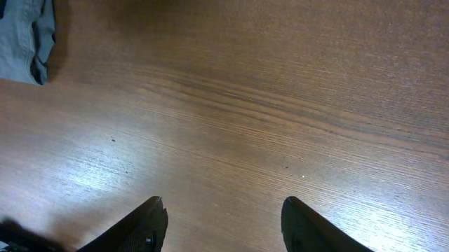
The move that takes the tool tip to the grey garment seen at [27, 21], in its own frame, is 28.0 cm to the left, 7.3 cm up and 28.0 cm forward.
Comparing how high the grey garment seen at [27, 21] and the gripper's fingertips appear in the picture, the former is higher.
